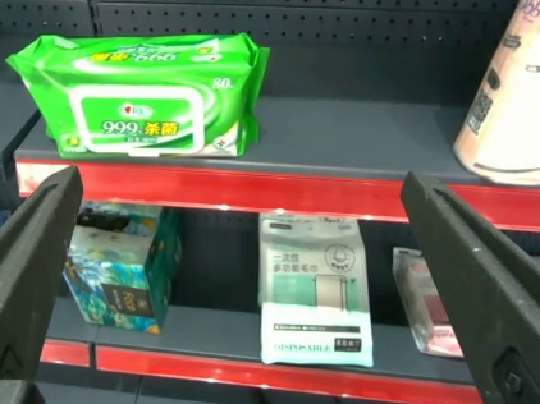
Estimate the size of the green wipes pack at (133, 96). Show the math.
Real size: about 19.4 cm
Endpoints: (34, 97), (258, 95)
Size in the image = sqrt((258 - 34)^2 + (97 - 95)^2) = 224 px
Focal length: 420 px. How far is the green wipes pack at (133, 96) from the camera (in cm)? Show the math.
Depth = focal length * real size / size in the image = 420 * 19.4 / 224 = 36.4 cm
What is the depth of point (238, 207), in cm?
40.6
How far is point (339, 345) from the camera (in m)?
0.65
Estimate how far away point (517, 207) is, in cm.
38.9
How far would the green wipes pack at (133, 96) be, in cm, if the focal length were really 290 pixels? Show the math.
Depth = focal length * real size / size in the image = 290 * 19.4 / 224 = 25.1 cm
